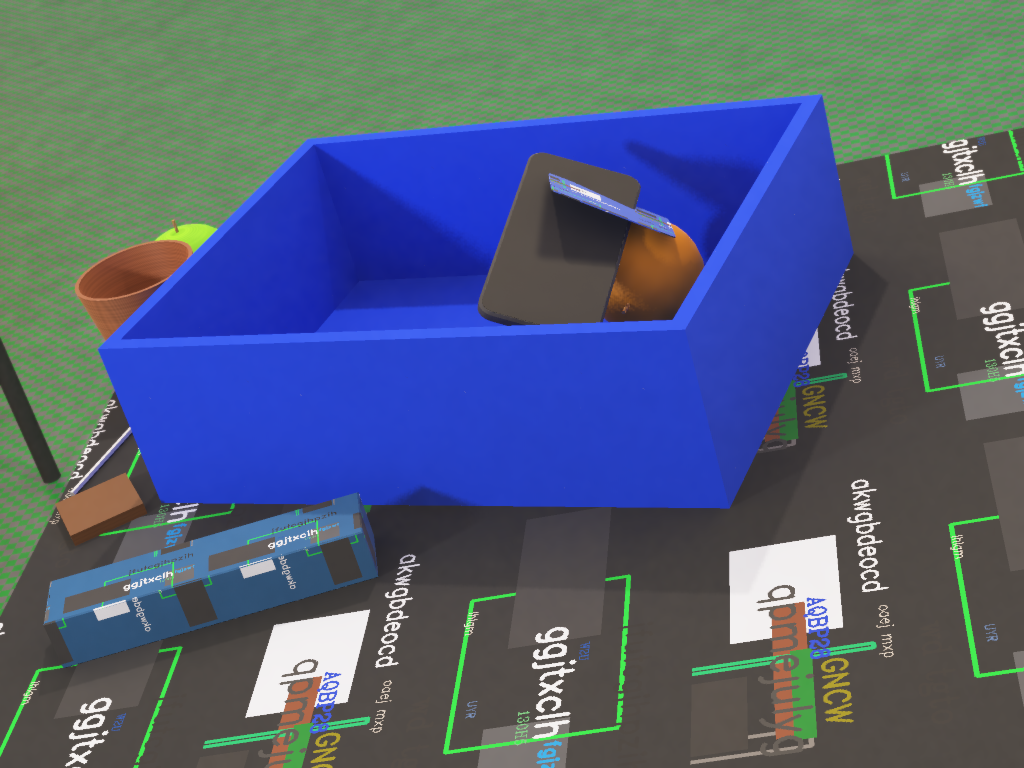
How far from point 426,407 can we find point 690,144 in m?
0.301

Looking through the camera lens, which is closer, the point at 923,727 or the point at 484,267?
the point at 923,727

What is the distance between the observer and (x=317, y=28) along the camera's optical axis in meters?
4.615

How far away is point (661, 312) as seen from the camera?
1.303 m

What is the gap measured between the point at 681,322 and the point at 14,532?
2014 millimetres

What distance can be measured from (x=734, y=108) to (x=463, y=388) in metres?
0.305

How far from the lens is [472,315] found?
1437 millimetres

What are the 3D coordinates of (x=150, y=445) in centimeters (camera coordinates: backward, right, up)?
(-129.9, -23.5, -4.0)

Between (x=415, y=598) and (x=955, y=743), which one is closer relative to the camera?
(x=955, y=743)

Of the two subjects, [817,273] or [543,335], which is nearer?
[543,335]

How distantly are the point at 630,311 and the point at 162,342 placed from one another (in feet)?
0.992

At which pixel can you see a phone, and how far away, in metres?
(558,248), 1.277 metres

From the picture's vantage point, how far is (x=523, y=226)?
128.5 cm

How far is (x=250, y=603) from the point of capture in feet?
3.862

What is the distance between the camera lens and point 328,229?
1499mm

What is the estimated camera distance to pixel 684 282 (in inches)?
51.15

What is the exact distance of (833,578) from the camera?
1064 millimetres

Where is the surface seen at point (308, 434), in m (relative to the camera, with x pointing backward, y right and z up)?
(-1.240, -0.126, -0.031)
